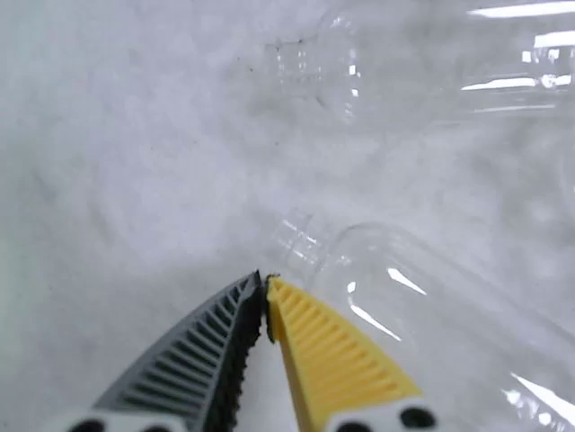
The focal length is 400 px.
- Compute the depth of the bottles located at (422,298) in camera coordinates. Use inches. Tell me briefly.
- 5.5 inches from the camera.
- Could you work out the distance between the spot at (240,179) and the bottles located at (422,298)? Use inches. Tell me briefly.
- About 3.1 inches.
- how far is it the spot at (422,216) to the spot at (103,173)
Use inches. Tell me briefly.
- They're about 4.7 inches apart.
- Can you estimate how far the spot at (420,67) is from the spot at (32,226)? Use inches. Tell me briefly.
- approx 6.3 inches
